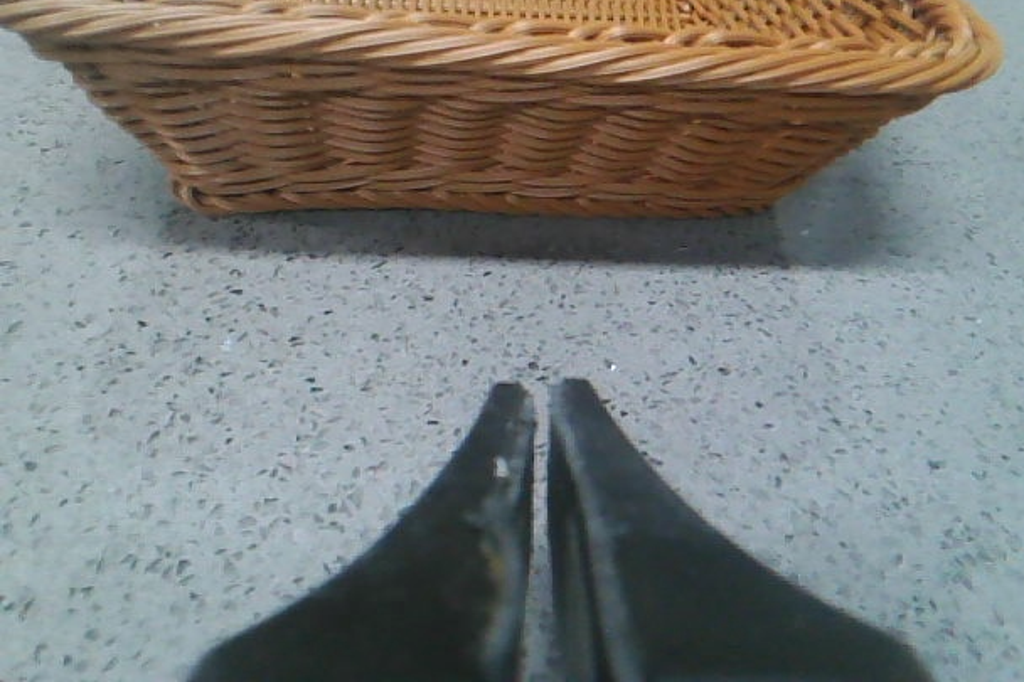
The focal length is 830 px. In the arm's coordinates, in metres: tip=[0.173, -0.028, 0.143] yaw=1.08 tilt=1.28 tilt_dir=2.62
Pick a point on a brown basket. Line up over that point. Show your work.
Brown basket: at (533, 42)
Where the gripper would land: (507, 624)
Gap right in the picture: about -0.004 m
Gap up in the picture: about 0.090 m
Picture right, in the arm's axes = (cos(yaw), sin(yaw)) = (cos(1.08), sin(1.08)) = (0.471, 0.882)
Picture up, in the arm's axes = (-sin(yaw), cos(yaw)) = (-0.882, 0.471)
Move = gap right * picture right + gap up * picture up = -0.004 * (0.471, 0.882) + 0.090 * (-0.882, 0.471) = (-0.081, 0.039) m
Target = tip + move = (0.173, -0.028) + (-0.081, 0.039) = (0.092, 0.011) m
Distance to move = sqrt((-0.081)^2 + 0.039^2) = 0.090 m
Lined up already (within 0.02 m)? 0.090 >= 0.02, so no
